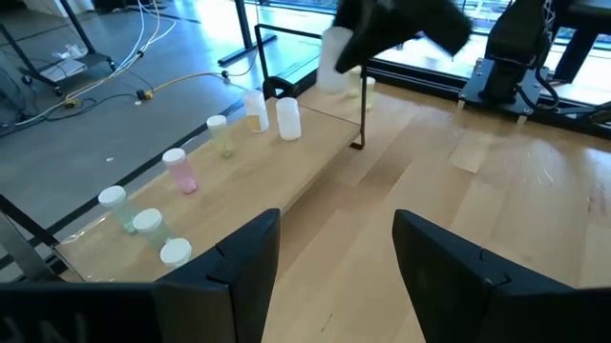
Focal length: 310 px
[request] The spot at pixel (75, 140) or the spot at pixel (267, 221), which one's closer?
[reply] The spot at pixel (267, 221)
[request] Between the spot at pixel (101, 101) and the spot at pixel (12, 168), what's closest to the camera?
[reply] The spot at pixel (12, 168)
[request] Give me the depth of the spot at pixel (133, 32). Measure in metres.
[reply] Approx. 3.62 m
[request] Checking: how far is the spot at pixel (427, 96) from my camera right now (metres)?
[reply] Approx. 0.64 m
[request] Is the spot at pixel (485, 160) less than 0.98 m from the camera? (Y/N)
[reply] Y
